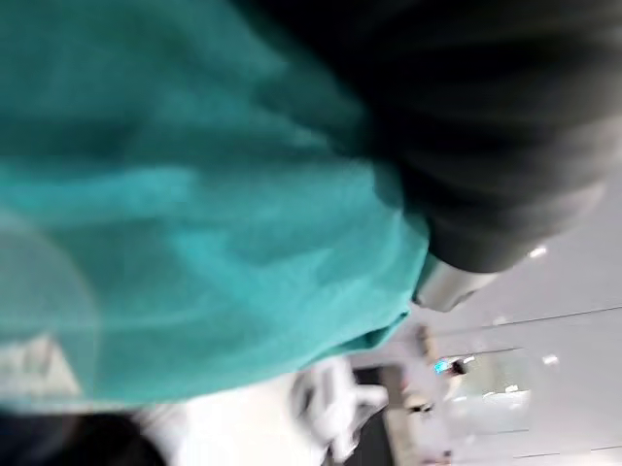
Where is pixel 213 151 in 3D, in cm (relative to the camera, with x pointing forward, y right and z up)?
(5.7, -2.1, 1.7)

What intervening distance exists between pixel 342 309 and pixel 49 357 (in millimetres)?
64

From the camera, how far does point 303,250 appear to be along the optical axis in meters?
0.064

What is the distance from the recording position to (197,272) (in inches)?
2.39

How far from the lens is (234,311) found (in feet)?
0.211

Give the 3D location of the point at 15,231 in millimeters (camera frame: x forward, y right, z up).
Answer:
(55, -57, 2)

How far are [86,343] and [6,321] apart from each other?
0.047 feet

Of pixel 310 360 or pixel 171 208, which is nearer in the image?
pixel 171 208

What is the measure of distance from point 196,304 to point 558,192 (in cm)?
7.6

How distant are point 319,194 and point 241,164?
1.6cm

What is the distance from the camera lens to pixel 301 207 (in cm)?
6.0

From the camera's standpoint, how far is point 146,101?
5.4 cm

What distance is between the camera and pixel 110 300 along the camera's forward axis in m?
0.062

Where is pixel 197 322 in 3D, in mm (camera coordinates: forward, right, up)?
(64, -27, -18)

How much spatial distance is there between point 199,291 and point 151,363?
0.079 ft

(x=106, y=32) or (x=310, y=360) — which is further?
(x=310, y=360)

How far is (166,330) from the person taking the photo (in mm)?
64

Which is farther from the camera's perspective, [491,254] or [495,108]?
[491,254]

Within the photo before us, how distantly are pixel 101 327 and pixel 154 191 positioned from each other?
0.032 m

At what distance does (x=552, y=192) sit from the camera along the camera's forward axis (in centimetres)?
5.8

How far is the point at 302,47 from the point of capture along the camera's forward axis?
0.064 meters
